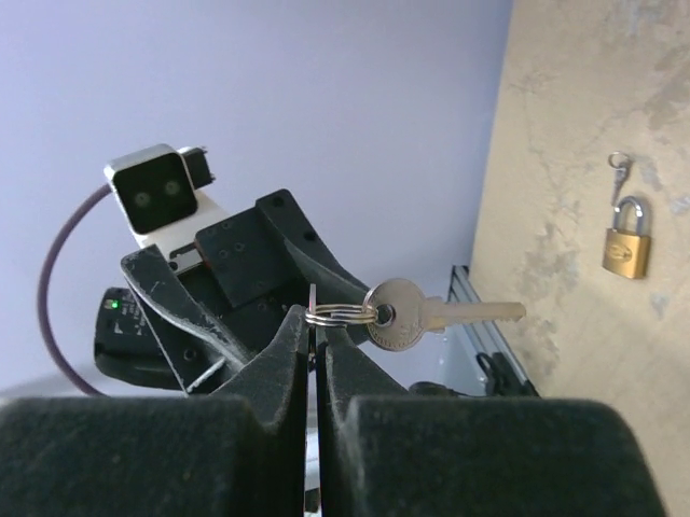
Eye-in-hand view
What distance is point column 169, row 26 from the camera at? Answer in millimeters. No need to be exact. 554 mm
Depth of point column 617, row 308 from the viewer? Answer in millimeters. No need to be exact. 378 mm
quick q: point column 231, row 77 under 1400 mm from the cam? yes
